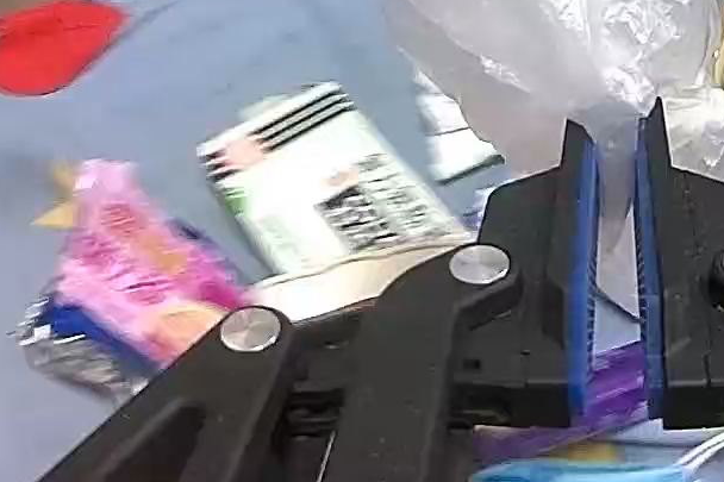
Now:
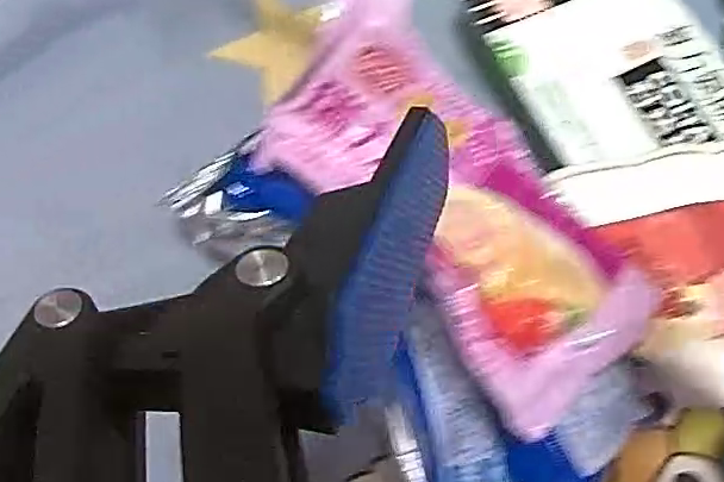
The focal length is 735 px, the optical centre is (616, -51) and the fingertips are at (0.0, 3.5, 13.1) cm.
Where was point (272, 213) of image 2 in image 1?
[84, 337]
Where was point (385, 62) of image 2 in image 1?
[121, 215]
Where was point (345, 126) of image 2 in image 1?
[106, 265]
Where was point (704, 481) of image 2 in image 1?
out of view
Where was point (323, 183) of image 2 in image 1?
[99, 310]
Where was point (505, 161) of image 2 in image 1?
[215, 278]
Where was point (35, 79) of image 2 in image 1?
out of view
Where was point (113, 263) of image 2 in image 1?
out of view
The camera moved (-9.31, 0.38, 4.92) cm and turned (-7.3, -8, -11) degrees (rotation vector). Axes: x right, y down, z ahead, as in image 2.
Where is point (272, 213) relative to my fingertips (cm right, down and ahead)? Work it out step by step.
Same point in image 1: (84, 337)
Lens distortion: too large to triangulate
Depth by eye ≈ 17.7 cm
Right of the camera ≈ -9.5 cm
Down from the camera ≈ 7.3 cm
Offset = (right, down, depth) − fingertips = (-9.5, 7.3, 17.7) − (0.0, 3.5, 13.1) = (-9.5, 3.8, 4.6) cm
Would the fingertips close on that exact spot? no
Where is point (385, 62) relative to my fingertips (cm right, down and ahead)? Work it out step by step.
Same point in image 1: (121, 215)
Lens distortion: too large to triangulate
Depth by eye ≈ 18.4 cm
Right of the camera ≈ -6.0 cm
Down from the camera ≈ 3.0 cm
Offset = (right, down, depth) − fingertips = (-6.0, 3.0, 18.4) − (0.0, 3.5, 13.1) = (-6.0, -0.5, 5.3) cm
Would the fingertips close on that exact spot? no
